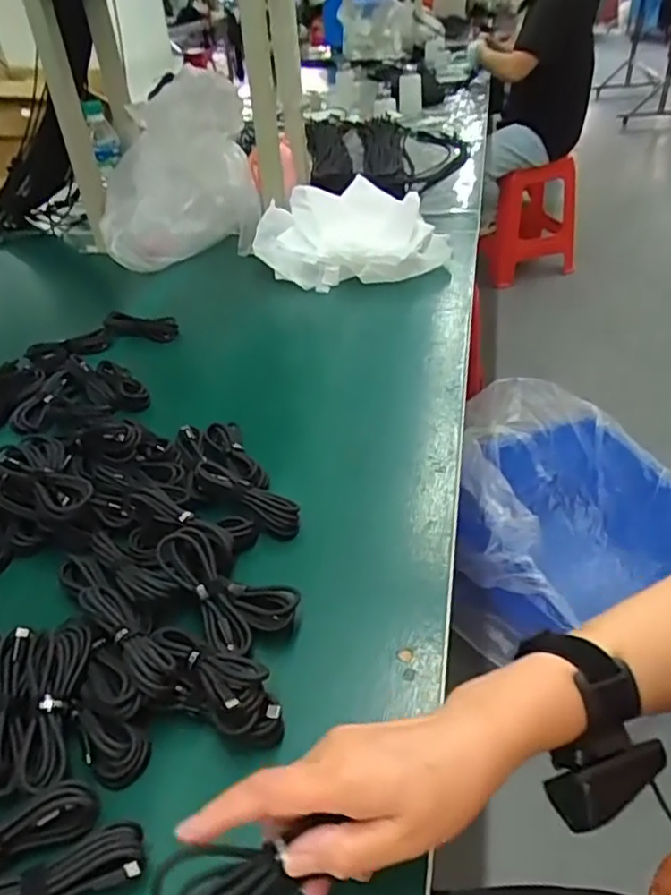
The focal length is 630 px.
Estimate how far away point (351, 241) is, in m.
0.925
